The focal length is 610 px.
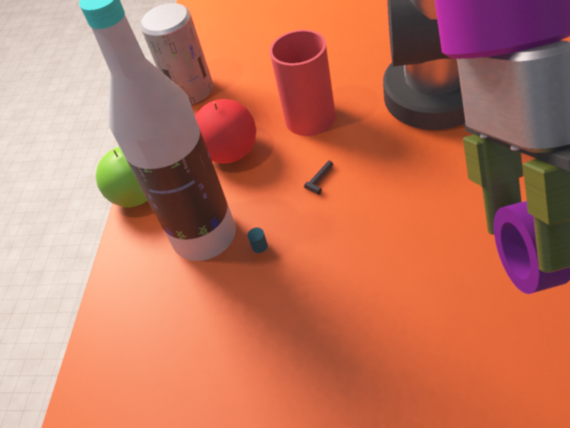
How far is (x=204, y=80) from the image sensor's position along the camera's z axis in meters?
0.828

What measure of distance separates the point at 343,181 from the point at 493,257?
190 mm

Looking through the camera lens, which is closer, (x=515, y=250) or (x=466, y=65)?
(x=466, y=65)

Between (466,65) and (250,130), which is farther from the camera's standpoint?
(250,130)

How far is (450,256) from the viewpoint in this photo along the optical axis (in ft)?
2.050

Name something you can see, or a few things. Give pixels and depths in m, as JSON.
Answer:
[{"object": "cylinder", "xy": [257, 240], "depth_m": 0.651}, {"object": "bottle", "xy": [161, 140], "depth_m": 0.536}, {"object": "hex key", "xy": [317, 178], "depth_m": 0.711}, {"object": "mug", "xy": [303, 81], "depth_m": 0.702}]

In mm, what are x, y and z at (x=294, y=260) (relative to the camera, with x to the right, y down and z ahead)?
(10, 50, 654)

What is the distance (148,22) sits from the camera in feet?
2.521

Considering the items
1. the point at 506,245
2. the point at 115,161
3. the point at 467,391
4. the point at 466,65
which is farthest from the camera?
the point at 115,161

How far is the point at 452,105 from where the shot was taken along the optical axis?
711mm

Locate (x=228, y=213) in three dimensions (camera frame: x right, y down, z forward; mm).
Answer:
(-62, 0, 666)

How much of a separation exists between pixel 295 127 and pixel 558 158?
514mm

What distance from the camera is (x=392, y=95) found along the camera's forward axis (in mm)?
740

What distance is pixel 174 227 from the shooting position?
630mm

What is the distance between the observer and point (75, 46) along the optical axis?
7.239ft

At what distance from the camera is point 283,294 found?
0.629m

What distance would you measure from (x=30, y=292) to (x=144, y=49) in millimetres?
977

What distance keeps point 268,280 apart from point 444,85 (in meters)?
0.308
